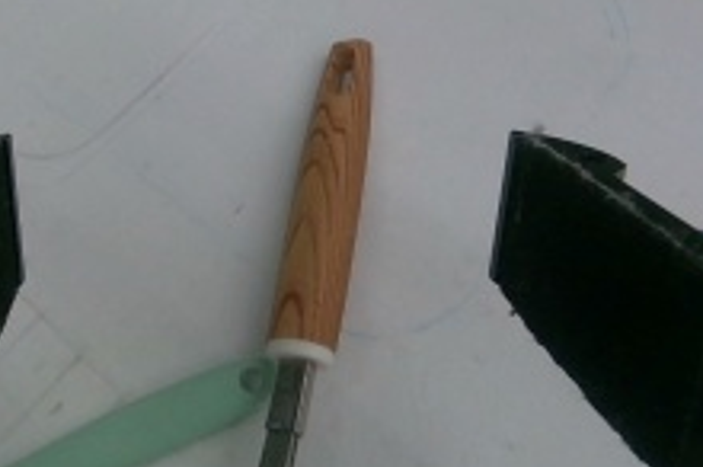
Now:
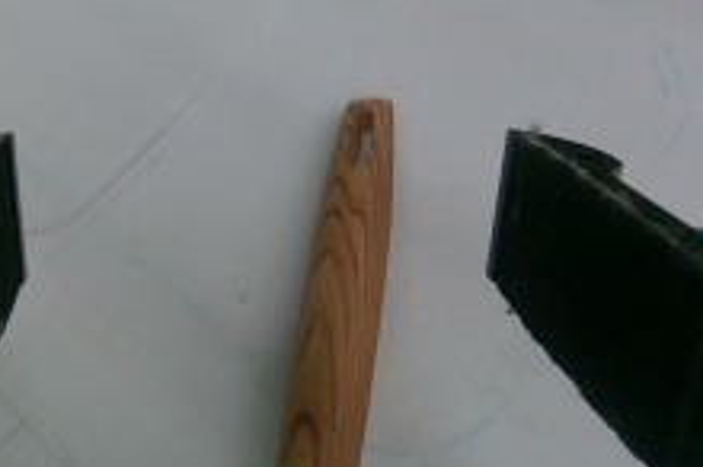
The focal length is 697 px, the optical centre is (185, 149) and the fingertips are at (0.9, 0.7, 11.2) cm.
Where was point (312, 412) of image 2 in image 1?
[297, 291]
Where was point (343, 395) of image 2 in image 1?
[325, 275]
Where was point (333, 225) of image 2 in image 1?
[318, 141]
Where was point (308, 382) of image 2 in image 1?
[294, 267]
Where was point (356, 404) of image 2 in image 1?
[336, 282]
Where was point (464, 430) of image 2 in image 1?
[432, 317]
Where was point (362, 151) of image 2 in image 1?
[344, 83]
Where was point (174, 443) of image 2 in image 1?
[175, 330]
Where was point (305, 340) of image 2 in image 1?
[292, 235]
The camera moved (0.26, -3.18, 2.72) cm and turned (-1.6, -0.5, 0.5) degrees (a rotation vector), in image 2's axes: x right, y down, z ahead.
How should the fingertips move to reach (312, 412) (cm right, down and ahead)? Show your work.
Match in image 1: (297, 291)
Lens distortion: small
Corrected for the turn = (297, 291) rotated by (1.6, 0.5, -0.5) degrees = (304, 270)
Disparity in y = 270 - 412 = -142 px
Pixels from centre = 270 - 149 = 121 px
Depth = (focal length * move down - pixels from centre * move ahead) / disparity = (697 * (-3.18) - 121 * 2.72) / (-142) = (-2216.46 - 329.12) / (-142) = -2545.58 / (-142) = 17.9 cm
Right of the camera = (x - centre x) * depth / focal length = (312 - 185) * 17.9 / 697 = 3.3 cm
Down from the camera = (y - centre y) * depth / focal length = (412 - 149) * 17.9 / 697 = 6.8 cm
Offset = (right, down, depth) - fingertips = (3.3, 6.8, 17.9) - (0.9, 0.7, 11.2) = (2.4, 6.1, 6.7) cm
Would closing now pinch that exact spot? no
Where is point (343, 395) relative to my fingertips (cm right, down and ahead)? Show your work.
Match in image 1: (325, 275)
Lens distortion: small
Corrected for the turn = (325, 275) rotated by (1.6, 0.5, -0.5) degrees = (332, 254)
Disparity in y = 254 - 395 = -141 px
Pixels from centre = 254 - 149 = 105 px
Depth = (focal length * move down - pixels from centre * move ahead) / disparity = (697 * (-3.18) - 105 * 2.72) / (-141) = (-2216.46 - 285.6) / (-141) = -2502.06 / (-141) = 17.7 cm
Right of the camera = (x - centre x) * depth / focal length = (343 - 185) * 17.7 / 697 = 4.0 cm
Down from the camera = (y - centre y) * depth / focal length = (395 - 149) * 17.7 / 697 = 6.2 cm
Offset = (right, down, depth) - fingertips = (4.0, 6.2, 17.7) - (0.9, 0.7, 11.2) = (3.1, 5.5, 6.5) cm
Would closing now pinch that exact spot? no
